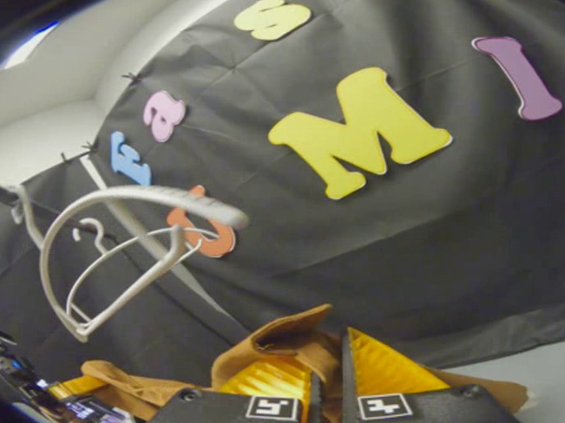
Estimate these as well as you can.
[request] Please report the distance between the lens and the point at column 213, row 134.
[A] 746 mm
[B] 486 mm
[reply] A
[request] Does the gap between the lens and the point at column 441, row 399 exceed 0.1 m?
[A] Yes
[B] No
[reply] B
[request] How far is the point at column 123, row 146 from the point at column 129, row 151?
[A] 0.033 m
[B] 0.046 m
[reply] B
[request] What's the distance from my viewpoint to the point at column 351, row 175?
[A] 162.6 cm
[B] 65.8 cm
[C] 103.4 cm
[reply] B
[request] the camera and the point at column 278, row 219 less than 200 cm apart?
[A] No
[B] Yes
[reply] B
